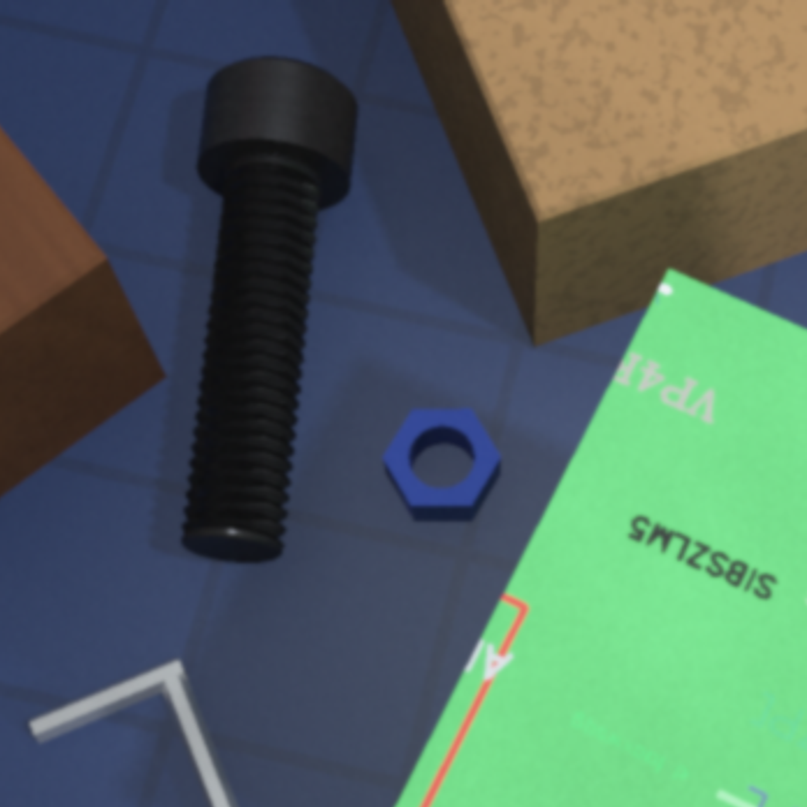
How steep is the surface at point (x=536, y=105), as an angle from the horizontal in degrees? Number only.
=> 0
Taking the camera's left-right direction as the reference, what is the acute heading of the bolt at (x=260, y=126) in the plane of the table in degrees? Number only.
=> 85
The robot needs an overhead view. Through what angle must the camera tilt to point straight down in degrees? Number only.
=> 22
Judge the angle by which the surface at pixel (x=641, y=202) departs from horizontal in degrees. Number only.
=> 90
